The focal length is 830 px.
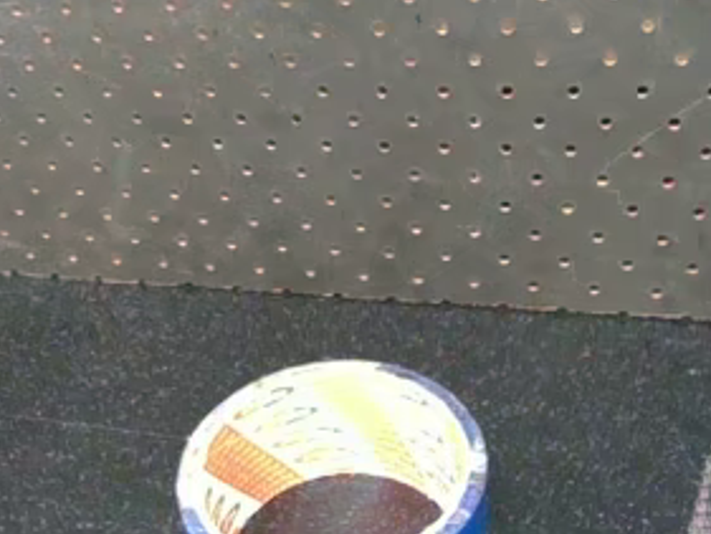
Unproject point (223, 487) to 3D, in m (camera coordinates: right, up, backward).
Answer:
(-0.041, -0.068, -0.259)

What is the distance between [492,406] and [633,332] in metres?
0.08

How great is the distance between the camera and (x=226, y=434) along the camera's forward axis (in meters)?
0.26

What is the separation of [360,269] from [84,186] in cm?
15.2

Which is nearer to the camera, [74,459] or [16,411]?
[74,459]

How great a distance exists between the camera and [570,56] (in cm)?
33.5

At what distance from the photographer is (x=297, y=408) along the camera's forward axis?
279 millimetres

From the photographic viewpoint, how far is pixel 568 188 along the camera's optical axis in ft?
1.19

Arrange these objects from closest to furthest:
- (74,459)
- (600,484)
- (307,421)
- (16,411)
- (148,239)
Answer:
(307,421)
(600,484)
(74,459)
(16,411)
(148,239)

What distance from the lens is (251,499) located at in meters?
0.28

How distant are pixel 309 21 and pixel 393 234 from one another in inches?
4.24

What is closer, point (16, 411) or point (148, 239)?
point (16, 411)

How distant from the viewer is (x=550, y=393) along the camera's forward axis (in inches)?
13.92

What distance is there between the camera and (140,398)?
1.204ft

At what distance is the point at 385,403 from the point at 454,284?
132mm

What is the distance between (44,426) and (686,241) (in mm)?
288

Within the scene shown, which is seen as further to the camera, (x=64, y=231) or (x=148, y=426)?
(x=64, y=231)

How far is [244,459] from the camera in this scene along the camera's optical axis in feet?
0.89

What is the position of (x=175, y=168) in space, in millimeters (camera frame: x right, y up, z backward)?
(-90, 49, -408)

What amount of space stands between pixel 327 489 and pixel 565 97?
0.18 meters

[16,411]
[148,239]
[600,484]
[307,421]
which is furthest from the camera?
[148,239]

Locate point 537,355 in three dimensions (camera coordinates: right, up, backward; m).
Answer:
(0.080, -0.039, -0.373)

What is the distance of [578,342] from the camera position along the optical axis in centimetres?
37.7
